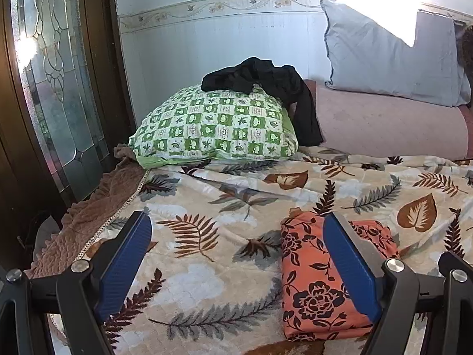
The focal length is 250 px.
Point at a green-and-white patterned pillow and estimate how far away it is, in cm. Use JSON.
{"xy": [219, 124], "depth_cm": 73.2}
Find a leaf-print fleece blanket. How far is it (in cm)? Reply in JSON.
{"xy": [196, 328], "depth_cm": 33.4}
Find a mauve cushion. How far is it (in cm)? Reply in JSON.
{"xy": [358, 122], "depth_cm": 77.2}
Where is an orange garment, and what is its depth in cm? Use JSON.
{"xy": [317, 304], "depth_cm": 32.5}
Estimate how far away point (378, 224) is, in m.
0.481
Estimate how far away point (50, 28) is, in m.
0.728
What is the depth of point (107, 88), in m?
1.110
